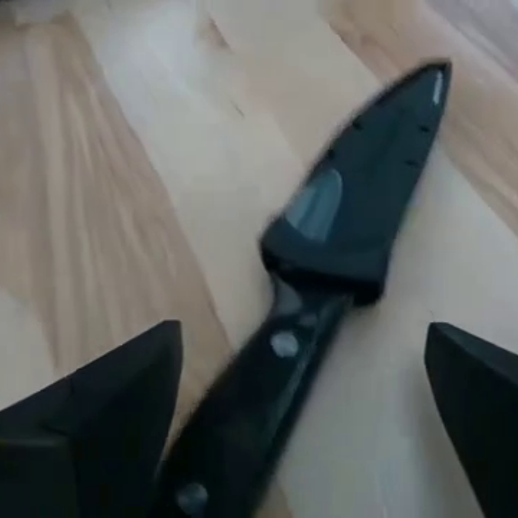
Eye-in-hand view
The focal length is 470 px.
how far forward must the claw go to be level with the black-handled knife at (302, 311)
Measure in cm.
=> 0.5 cm
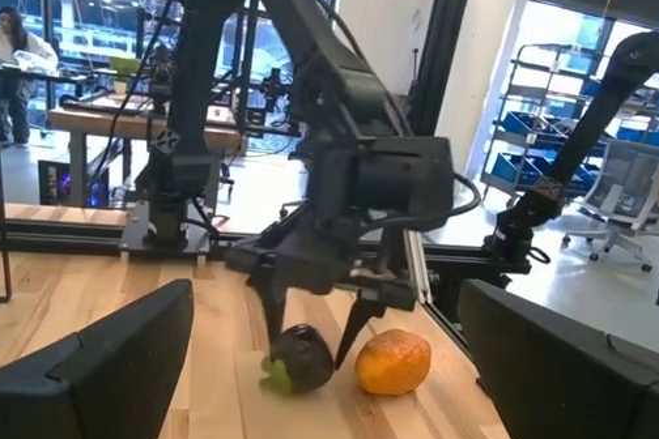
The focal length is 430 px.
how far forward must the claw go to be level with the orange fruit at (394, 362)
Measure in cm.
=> 23.4 cm
